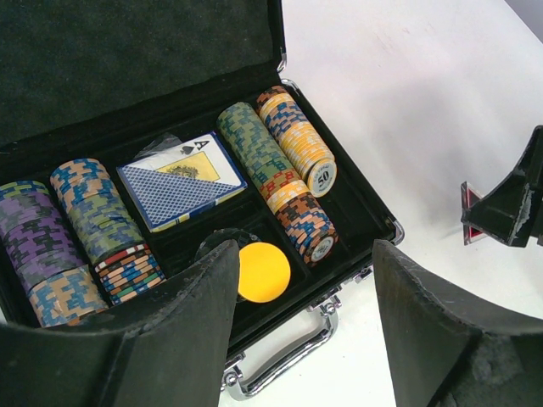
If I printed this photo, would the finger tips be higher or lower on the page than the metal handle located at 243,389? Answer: Higher
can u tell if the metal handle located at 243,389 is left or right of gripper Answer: Left
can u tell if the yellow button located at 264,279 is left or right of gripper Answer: Left
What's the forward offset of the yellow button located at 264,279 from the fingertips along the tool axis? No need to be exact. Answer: 6 cm
